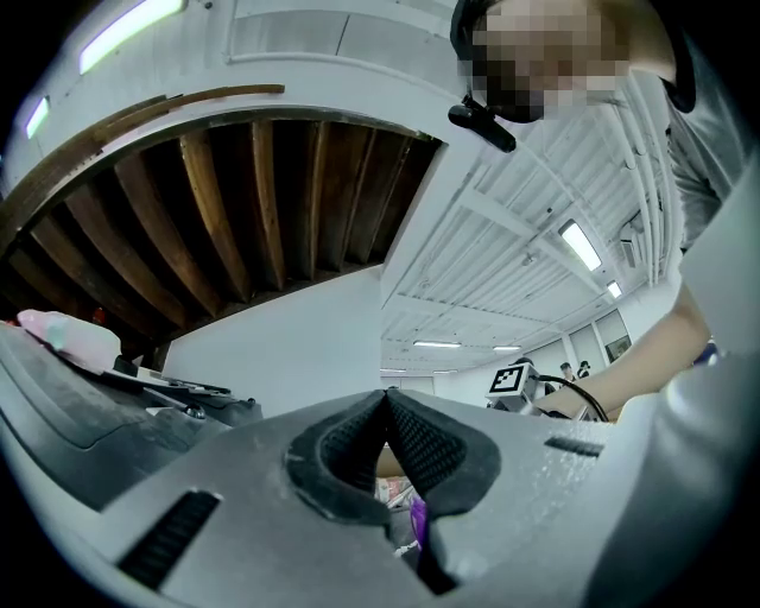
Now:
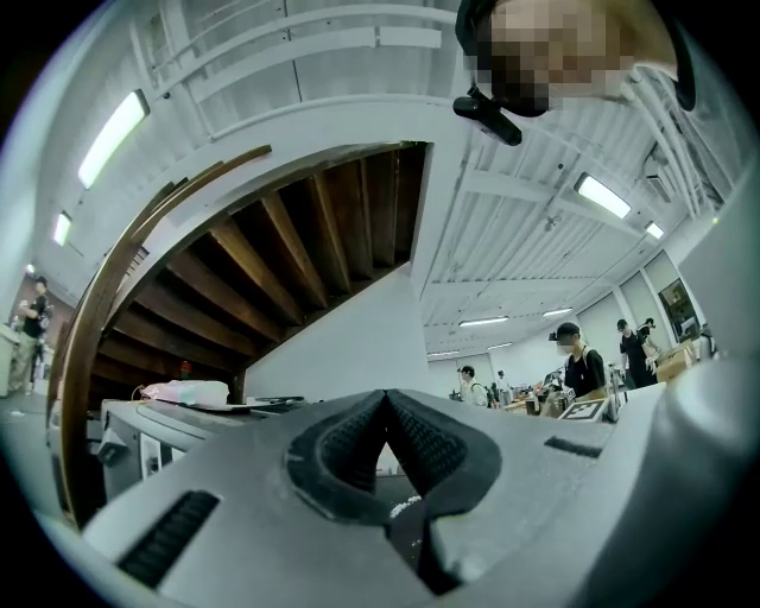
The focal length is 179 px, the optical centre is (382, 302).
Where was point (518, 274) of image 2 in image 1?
[480, 305]
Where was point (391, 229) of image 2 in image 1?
[375, 222]
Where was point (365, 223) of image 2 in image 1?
[352, 203]
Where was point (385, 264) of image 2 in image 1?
[357, 259]
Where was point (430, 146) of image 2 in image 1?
[443, 147]
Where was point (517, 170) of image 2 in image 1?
[510, 202]
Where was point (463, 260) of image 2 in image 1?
[435, 277]
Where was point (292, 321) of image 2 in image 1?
[237, 295]
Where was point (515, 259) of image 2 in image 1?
[483, 289]
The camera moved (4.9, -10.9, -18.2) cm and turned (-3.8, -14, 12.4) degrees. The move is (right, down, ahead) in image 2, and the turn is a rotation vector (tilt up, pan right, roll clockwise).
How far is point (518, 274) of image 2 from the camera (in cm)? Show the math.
In image 1: (480, 305)
Lens distortion: too large to triangulate
Estimated depth ≈ 261.6 cm
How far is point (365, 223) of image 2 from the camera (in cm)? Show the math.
In image 1: (352, 203)
Lens distortion: too large to triangulate
Estimated depth ≈ 123.0 cm
